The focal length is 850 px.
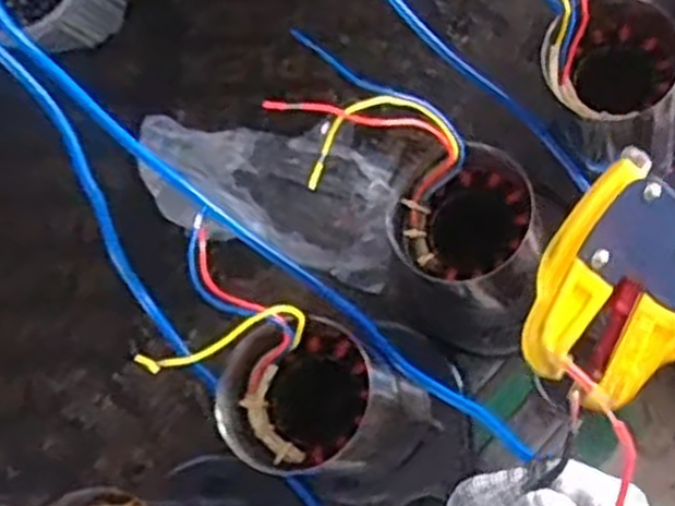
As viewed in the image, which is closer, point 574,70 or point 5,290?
point 574,70

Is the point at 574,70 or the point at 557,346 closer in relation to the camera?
the point at 557,346

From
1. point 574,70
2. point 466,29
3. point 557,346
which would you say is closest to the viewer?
point 557,346

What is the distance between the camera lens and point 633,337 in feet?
0.768

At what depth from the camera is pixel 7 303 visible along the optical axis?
0.809 meters

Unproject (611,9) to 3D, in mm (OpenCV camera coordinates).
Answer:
(189, -171, 565)

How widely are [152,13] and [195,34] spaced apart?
4.6 cm

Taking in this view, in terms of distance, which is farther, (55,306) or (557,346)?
(55,306)

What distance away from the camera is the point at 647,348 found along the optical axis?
0.767ft

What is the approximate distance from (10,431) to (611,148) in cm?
52.5

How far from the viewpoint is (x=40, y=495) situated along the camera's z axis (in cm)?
76.8

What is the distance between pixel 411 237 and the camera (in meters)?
0.559

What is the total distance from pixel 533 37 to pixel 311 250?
0.273m

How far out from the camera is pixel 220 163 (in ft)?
2.476

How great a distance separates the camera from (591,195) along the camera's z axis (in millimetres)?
243

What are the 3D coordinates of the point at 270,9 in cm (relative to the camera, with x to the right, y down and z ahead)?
(-5.1, -22.1, 81.9)

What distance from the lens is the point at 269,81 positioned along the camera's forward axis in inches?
31.31

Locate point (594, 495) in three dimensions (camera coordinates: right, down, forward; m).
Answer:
(0.070, 0.067, 0.225)

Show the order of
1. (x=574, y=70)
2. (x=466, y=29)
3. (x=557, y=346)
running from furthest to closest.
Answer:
(x=466, y=29), (x=574, y=70), (x=557, y=346)

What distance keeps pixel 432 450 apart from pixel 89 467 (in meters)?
0.284

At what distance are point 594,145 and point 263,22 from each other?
0.345 metres

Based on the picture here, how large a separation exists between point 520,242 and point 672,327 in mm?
327

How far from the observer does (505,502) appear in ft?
0.742
